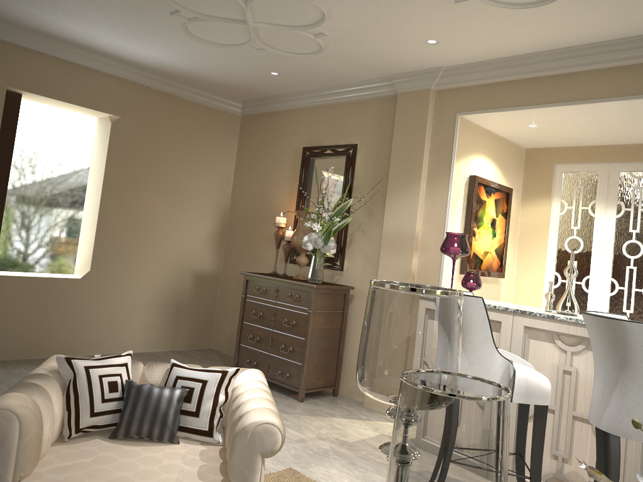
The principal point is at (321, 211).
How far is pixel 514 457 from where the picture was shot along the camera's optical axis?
110 inches

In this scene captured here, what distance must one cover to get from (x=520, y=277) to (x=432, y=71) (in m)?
1.80

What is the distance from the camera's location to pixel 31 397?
1.63 metres

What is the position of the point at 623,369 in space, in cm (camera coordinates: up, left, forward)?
(-56, -106, 196)

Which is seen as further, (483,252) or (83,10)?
(483,252)

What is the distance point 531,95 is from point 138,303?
348cm

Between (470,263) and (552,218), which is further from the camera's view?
(552,218)

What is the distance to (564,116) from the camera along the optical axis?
3.51 m

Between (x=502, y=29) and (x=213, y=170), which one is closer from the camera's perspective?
(x=502, y=29)

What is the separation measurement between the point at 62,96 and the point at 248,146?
1.69 m

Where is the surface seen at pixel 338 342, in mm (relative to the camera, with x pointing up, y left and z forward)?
(-965, -122, 4069)

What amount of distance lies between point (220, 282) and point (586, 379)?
3.51 m

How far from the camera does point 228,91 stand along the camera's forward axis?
5.06 metres

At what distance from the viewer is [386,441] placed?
321cm

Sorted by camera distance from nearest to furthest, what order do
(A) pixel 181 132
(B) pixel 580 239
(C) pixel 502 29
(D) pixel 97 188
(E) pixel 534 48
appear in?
(C) pixel 502 29
(E) pixel 534 48
(B) pixel 580 239
(D) pixel 97 188
(A) pixel 181 132

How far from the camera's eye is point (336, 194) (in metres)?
4.44

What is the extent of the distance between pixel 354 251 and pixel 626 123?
2.02m

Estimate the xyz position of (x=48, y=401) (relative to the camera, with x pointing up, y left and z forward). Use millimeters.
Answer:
(-573, 822, 1675)

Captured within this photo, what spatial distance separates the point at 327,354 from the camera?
3.99 m

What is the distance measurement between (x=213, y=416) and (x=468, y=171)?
2.60 m

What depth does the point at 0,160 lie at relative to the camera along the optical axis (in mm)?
4037

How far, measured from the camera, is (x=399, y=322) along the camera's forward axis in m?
1.31

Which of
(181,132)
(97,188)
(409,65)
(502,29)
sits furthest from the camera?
(181,132)
